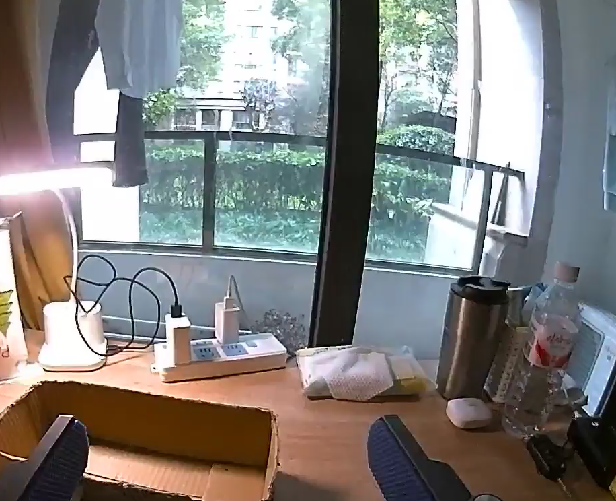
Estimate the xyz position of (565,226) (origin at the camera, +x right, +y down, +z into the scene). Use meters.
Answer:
(1.410, -0.173, 1.939)

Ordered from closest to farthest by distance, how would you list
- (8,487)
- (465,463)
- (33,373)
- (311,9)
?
(8,487), (465,463), (33,373), (311,9)

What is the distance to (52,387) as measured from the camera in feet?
1.197

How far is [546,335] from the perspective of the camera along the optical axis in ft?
1.407

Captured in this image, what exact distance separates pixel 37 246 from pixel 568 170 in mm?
2300

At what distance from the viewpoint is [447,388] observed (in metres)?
0.548

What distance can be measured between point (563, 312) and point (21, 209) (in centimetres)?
75.2

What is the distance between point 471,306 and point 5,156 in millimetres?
685

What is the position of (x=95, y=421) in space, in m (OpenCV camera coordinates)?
(-0.224, 0.182, 0.373)

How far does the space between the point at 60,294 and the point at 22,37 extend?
0.414m

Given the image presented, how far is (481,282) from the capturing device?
54.4 centimetres

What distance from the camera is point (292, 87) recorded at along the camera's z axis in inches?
27.13

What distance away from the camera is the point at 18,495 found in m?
0.059

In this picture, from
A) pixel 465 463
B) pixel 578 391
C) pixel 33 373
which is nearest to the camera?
pixel 465 463

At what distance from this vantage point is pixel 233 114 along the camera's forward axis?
27.43 inches

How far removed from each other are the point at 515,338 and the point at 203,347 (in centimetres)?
45.2

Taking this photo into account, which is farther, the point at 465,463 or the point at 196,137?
the point at 196,137

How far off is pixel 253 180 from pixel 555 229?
1953 millimetres

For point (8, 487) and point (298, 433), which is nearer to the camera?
point (8, 487)

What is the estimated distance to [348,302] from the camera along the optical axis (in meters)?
0.706

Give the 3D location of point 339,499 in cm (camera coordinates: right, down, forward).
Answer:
(4.1, 23.8, 35.2)

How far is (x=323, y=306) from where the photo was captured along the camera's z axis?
70.7cm

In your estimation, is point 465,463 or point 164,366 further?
point 164,366
